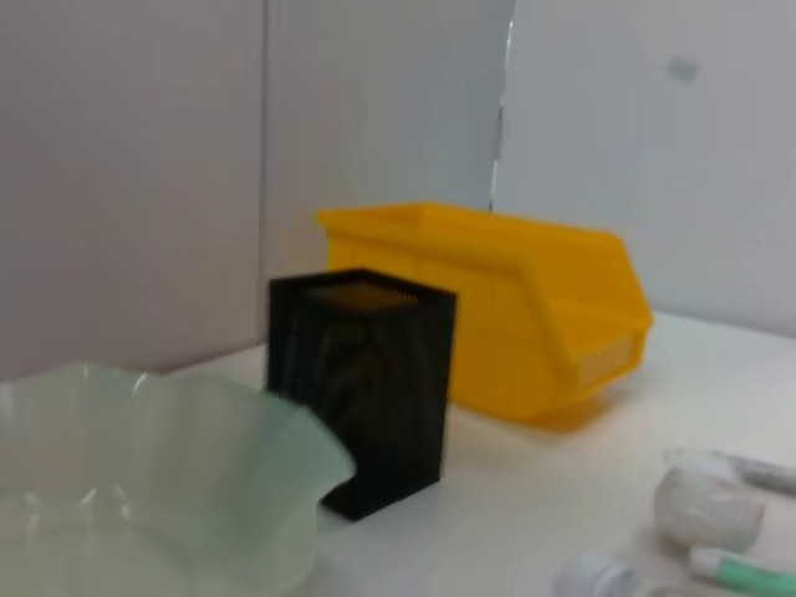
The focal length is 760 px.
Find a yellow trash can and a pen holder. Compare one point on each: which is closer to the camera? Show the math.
Yellow trash can: pixel (498, 312), depth ≈ 48.2 cm
Pen holder: pixel (362, 387), depth ≈ 35.2 cm
Compare the depths: 35.2 < 48.2
Answer: pen holder
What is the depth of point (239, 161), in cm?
55.9
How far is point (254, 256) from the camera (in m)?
0.594
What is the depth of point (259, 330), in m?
0.619
